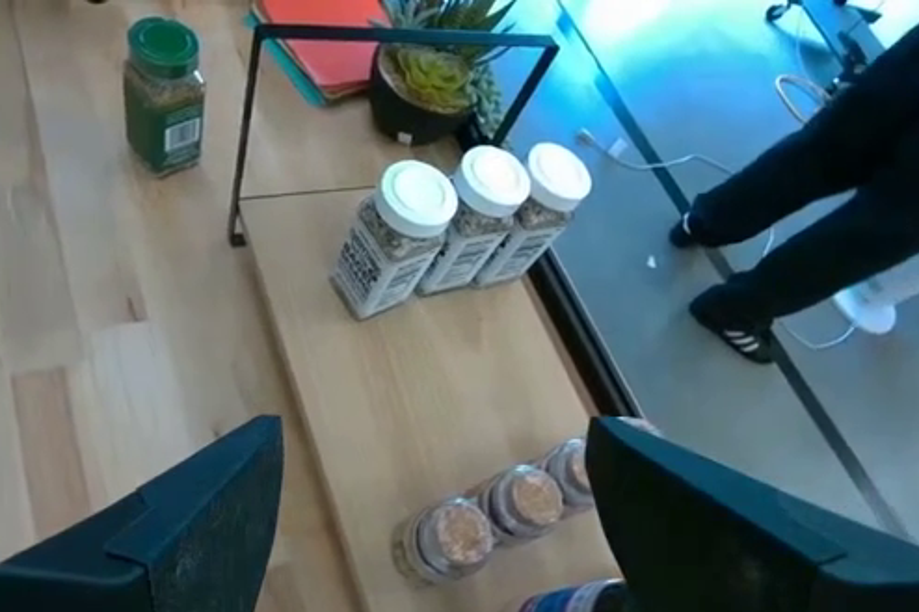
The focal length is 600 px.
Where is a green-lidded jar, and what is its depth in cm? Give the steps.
Pixel: (160, 77)
Endpoints: (125, 96), (203, 96)
Span in the image = 203 − 125 = 78 px
Real span ≈ 5.3 cm
Depth = focal length × real span ÷ span in the image = 600 × 5.3 ÷ 78 = 40.8 cm
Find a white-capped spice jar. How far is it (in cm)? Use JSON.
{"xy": [559, 173], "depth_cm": 37.1}
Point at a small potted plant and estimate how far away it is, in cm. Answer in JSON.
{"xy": [421, 75], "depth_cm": 50.3}
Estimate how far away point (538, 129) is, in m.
1.955
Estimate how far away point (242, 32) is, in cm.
56.7
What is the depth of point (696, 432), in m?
1.563
